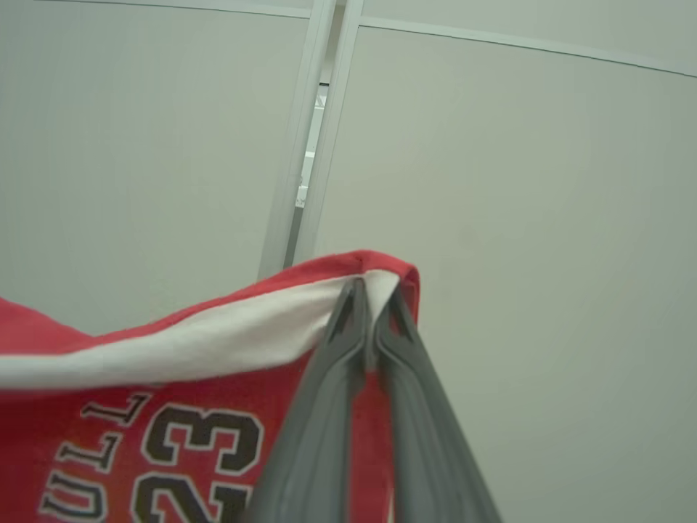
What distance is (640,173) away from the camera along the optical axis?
1.952ft

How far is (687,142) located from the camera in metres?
0.593

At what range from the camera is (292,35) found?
660mm

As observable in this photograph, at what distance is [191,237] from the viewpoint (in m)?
0.651

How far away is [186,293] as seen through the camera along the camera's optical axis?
64.1cm

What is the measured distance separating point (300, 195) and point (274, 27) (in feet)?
1.064

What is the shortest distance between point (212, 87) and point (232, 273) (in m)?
0.350

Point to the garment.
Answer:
[75, 406]

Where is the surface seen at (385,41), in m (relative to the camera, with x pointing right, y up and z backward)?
(0.069, 0.402, -0.647)

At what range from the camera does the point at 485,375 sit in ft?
1.919

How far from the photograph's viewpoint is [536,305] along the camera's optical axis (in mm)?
589

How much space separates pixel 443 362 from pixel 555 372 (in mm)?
182

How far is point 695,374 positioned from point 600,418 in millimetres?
175

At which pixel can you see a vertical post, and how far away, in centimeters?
(308, 137), 65.0 centimeters

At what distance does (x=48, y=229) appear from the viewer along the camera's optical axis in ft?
2.208

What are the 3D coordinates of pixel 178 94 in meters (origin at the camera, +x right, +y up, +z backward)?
(-0.318, 0.314, -0.671)
